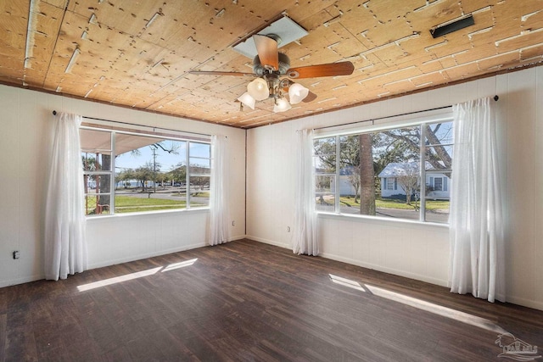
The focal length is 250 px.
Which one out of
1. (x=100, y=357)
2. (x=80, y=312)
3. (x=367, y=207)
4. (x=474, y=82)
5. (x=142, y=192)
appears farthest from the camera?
(x=142, y=192)

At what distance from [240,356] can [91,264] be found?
3.30m

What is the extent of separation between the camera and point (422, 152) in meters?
3.73

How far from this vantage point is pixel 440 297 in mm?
3068

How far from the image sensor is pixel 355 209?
5008mm

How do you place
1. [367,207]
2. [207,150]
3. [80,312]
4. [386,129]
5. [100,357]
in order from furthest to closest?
[207,150], [367,207], [386,129], [80,312], [100,357]

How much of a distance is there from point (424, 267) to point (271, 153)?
142 inches

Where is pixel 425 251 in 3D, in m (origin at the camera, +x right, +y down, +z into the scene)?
(2.23, 1.02, 3.60)

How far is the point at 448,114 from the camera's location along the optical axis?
135 inches

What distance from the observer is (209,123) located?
218 inches

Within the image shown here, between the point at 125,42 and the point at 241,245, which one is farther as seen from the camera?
the point at 241,245

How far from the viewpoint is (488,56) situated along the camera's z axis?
8.48 ft

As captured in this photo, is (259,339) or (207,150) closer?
(259,339)

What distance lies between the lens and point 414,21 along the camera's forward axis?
2004 mm

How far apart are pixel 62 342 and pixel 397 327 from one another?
3098 millimetres

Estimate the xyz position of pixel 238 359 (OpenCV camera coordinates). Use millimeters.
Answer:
(-262, 1435, 1997)

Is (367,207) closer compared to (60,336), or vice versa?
(60,336)

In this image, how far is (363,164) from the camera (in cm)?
511

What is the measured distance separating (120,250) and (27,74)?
2.84m

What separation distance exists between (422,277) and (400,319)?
1316mm

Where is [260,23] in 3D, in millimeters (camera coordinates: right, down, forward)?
(-85, -1270, 2006)

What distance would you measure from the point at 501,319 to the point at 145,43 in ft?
14.7

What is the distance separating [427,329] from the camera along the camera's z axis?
242 centimetres
